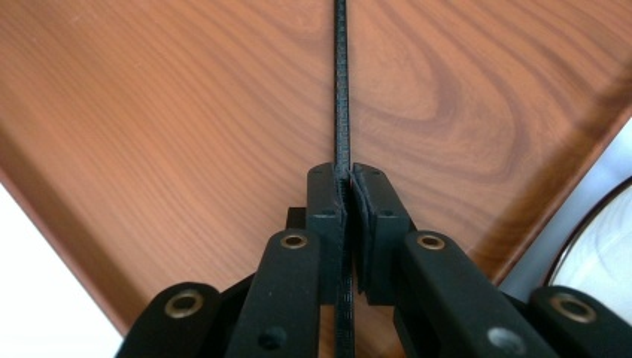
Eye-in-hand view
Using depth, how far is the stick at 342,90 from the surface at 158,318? 94 mm
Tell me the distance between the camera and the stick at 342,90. 120 mm
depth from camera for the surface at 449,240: 73 mm
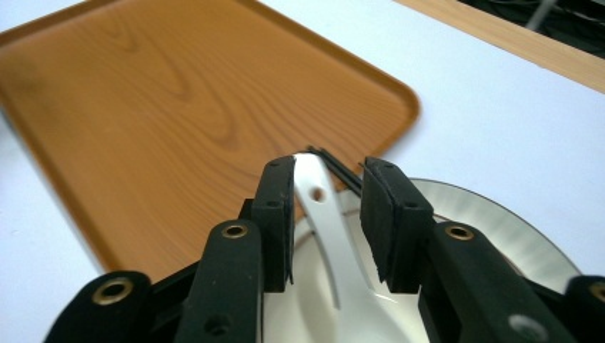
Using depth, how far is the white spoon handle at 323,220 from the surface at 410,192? 56 mm
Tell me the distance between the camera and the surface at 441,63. 309 mm
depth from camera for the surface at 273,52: 314 mm
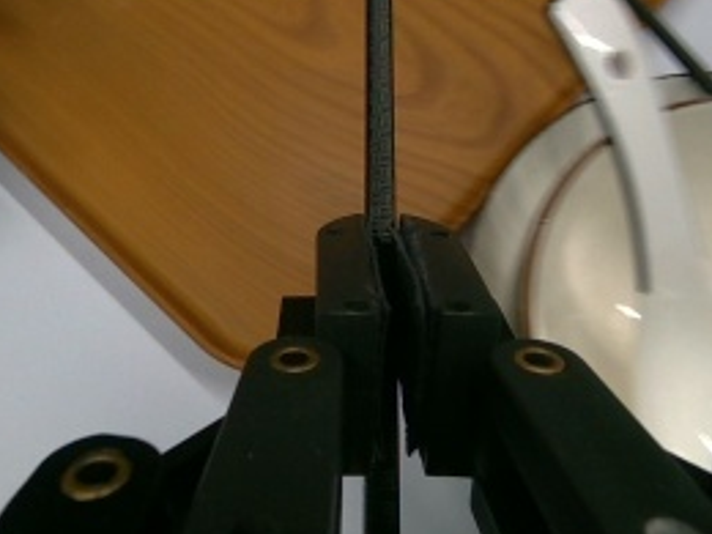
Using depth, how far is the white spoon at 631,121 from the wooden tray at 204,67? 159 mm
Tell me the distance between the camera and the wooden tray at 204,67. 225 mm
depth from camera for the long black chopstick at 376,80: 105 mm
